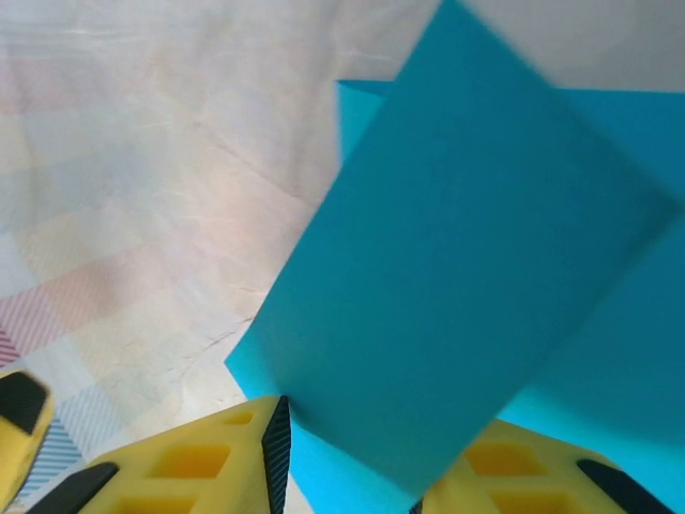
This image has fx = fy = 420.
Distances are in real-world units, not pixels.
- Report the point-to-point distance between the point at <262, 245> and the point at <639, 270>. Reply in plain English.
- The real-world distance between the point at <262, 245> and the point at <639, 270> is approximately 9.6 centimeters.
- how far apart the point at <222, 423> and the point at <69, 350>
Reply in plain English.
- The direct distance between the point at <222, 423> and the point at <69, 350> works out to 36.0 centimeters.
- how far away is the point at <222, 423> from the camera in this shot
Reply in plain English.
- The point at <222, 423> is at a depth of 7.6 centimeters.
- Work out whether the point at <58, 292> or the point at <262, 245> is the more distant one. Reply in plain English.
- For the point at <58, 292> versus the point at <262, 245>, the deeper object is the point at <58, 292>.
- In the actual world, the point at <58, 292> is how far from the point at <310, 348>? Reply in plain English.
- The segment joining the point at <58, 292> and the point at <310, 348> has a length of 29.3 centimeters.
